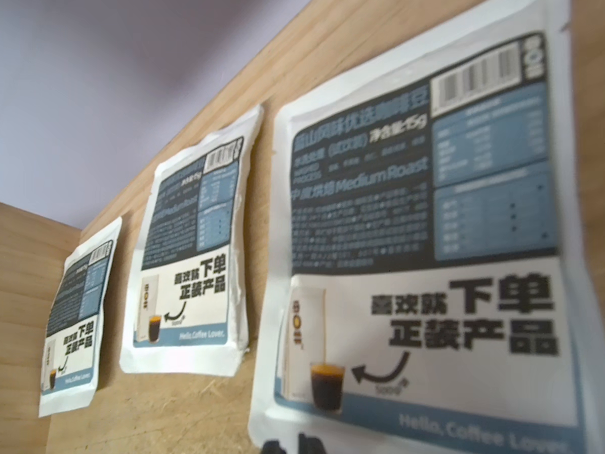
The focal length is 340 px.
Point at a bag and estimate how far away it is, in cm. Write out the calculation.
Pixel: (433, 355)
Endpoints: (262, 313), (584, 264)
Size in pixels = √((584 − 262)² + (313 − 264)²) = 326 px
True size ≈ 9.6 cm
Depth = focal length × true size / size in pixels = 340 × 9.6 / 326 = 10.0 cm
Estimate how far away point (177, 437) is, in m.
0.164
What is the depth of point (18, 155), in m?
0.448
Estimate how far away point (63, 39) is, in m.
0.322
